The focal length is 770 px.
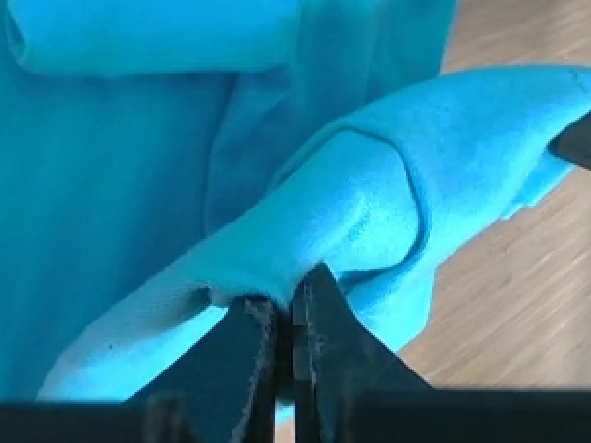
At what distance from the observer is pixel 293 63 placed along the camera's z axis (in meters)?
0.222

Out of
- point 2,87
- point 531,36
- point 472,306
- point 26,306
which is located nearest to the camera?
point 2,87

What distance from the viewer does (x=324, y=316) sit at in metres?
0.108

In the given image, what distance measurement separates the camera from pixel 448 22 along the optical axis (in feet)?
0.857

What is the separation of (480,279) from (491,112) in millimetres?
205

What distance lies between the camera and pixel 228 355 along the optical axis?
9.4 centimetres

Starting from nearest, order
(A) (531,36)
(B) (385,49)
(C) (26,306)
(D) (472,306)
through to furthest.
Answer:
(C) (26,306) → (B) (385,49) → (A) (531,36) → (D) (472,306)

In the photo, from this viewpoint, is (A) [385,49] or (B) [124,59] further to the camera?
(A) [385,49]

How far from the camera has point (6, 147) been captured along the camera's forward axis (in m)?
0.188

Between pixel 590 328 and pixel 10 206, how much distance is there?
46.1cm

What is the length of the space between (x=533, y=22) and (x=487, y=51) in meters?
0.033

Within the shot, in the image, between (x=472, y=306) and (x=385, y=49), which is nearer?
(x=385, y=49)

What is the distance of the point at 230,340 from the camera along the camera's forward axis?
0.100 meters

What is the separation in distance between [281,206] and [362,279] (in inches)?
1.18

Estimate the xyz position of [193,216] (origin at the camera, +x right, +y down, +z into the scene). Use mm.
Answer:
(-30, -2, 230)

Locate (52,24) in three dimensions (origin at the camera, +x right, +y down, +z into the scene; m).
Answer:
(-0.055, -0.045, 0.173)

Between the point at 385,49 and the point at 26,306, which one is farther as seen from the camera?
the point at 385,49

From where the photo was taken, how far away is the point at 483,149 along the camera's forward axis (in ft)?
0.663

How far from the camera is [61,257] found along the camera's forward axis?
0.208 metres

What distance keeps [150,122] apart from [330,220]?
0.072m

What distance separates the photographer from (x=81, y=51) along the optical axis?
0.591 ft

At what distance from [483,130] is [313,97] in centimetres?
5.3

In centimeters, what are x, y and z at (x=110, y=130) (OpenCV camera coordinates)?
(-4.9, -2.4, 20.4)
